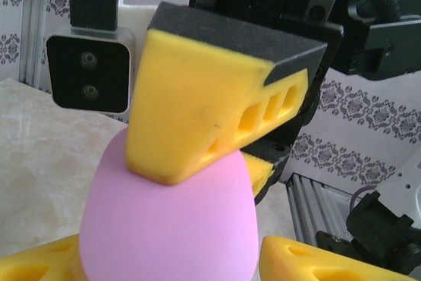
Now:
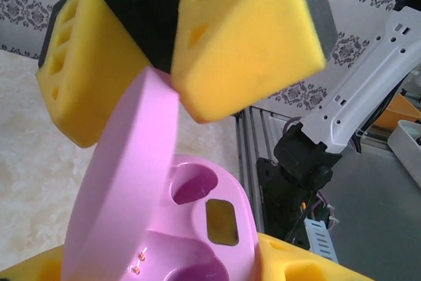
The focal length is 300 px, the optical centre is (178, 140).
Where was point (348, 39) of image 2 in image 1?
[410, 113]
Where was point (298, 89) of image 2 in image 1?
[353, 162]
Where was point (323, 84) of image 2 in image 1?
[381, 158]
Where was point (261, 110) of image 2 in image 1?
[311, 180]
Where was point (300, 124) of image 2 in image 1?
[377, 193]
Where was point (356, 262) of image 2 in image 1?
out of view
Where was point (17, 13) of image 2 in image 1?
hidden
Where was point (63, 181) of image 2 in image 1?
hidden
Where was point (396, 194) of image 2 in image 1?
out of view
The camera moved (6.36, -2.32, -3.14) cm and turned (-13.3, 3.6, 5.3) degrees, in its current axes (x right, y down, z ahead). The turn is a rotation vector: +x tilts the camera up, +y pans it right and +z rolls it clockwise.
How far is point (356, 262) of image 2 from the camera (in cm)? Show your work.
Match in image 1: out of view, so can't triangulate
Depth by eye ≈ 47.7 cm
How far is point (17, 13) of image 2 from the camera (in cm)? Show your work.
Match in image 1: hidden, so can't triangulate
Depth by eye ≈ 71.0 cm
